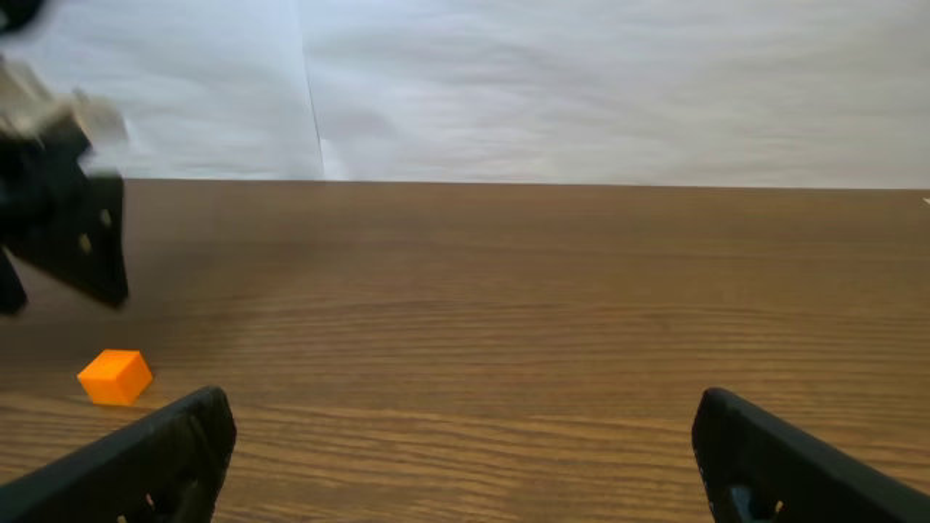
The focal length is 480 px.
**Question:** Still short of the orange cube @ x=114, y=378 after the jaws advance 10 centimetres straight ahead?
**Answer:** yes

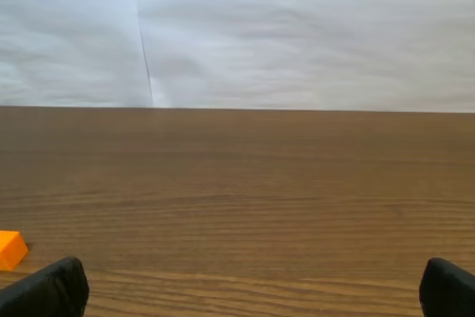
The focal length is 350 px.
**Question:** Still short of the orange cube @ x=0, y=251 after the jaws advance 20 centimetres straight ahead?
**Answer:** no

